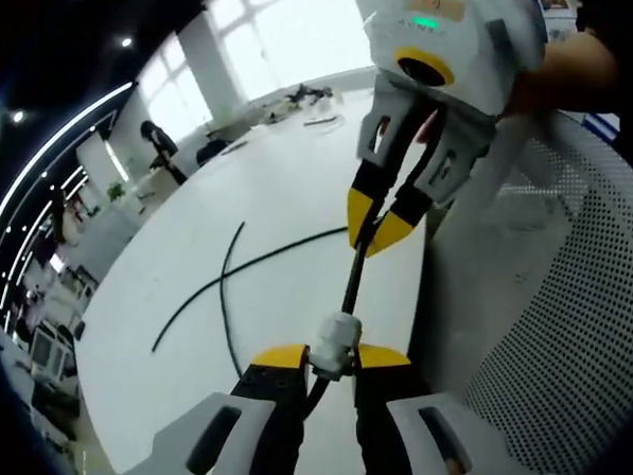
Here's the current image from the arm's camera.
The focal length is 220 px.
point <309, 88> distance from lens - 150 centimeters
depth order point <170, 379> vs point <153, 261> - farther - point <153, 261>
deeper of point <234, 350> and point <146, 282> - point <146, 282>
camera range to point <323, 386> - 10 centimeters
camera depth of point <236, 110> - 238 centimeters
